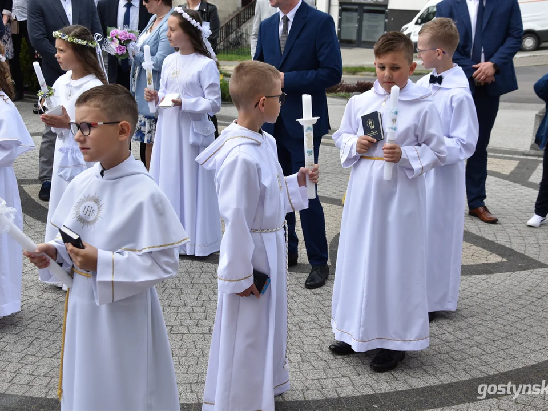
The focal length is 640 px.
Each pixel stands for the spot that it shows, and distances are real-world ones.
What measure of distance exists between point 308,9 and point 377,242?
8.22 ft

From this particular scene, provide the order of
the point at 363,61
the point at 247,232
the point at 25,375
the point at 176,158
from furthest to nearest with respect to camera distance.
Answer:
the point at 363,61 > the point at 176,158 > the point at 25,375 > the point at 247,232

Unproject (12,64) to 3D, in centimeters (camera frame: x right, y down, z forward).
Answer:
(-548, -296, 1344)

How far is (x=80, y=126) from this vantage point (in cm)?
288

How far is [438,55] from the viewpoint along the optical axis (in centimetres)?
497

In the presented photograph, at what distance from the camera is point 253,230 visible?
3444mm

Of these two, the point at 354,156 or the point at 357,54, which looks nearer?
the point at 354,156

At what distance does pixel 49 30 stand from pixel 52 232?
15.1 ft

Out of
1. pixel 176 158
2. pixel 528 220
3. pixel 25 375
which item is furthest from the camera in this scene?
pixel 528 220

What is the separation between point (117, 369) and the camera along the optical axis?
2.88m

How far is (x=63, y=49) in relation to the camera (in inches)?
202

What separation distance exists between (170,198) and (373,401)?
10.3 feet

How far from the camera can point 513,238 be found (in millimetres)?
6932

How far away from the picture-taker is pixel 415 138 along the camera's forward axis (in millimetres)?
4215

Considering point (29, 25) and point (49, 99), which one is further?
point (29, 25)

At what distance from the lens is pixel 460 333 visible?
4789 mm

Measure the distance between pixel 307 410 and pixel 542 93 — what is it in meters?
5.19

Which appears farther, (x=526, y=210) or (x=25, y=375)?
(x=526, y=210)

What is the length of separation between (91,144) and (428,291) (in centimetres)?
300

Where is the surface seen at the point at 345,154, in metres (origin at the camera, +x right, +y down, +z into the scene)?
(0.49, -0.35, 4.32)

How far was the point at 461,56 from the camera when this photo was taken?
7.41 m

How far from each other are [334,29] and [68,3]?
428cm

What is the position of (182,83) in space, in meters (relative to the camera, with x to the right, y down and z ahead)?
(-0.87, -1.16, 6.09)
